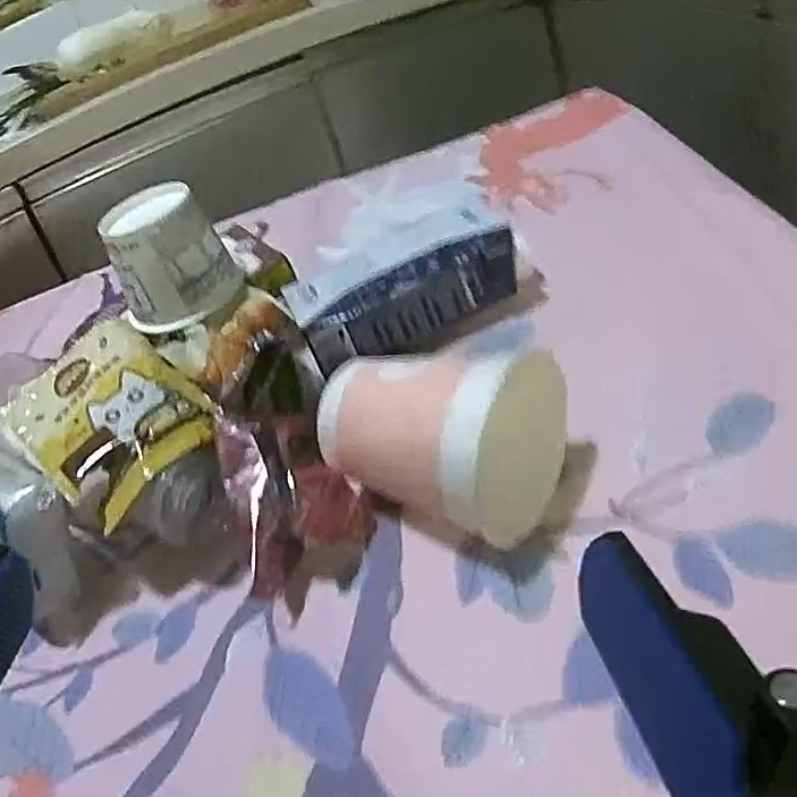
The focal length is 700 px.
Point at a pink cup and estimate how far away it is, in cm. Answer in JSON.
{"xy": [456, 437], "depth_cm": 22.8}
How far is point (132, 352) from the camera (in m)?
0.324
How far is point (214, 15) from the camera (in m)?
1.135
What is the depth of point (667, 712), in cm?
7.9
